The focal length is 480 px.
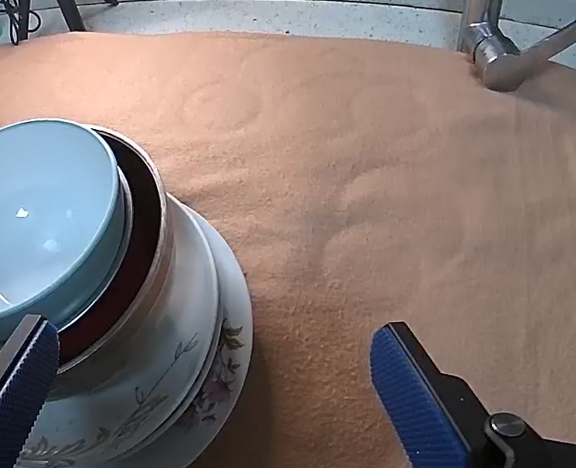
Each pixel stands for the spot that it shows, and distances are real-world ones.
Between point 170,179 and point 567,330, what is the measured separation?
28.4cm

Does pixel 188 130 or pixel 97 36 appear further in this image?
pixel 97 36

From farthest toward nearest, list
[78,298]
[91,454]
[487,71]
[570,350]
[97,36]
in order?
[97,36]
[487,71]
[570,350]
[91,454]
[78,298]

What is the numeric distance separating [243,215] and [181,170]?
61 mm

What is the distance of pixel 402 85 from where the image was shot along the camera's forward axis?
0.376m

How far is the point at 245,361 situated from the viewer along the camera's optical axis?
0.233m

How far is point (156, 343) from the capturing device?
0.226 metres

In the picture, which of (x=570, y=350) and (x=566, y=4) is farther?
(x=566, y=4)

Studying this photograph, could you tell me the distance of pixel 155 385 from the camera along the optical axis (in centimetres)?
22.0

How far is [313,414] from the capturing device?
242 mm

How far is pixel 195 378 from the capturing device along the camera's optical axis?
0.702 feet

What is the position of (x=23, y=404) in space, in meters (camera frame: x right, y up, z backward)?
(-0.054, -0.038, -0.086)

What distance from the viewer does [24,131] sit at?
0.651 feet

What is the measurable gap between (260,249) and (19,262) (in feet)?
0.489

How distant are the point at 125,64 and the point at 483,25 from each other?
0.331 m

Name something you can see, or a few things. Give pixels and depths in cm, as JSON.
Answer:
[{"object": "faucet", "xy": [504, 40], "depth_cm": 35.1}, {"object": "white flowered bowl", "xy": [130, 406], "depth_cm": 21.5}, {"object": "orange towel", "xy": [480, 204], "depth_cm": 30.9}]

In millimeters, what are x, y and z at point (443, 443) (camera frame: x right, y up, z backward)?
(31, -40, -83)

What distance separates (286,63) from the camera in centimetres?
40.0
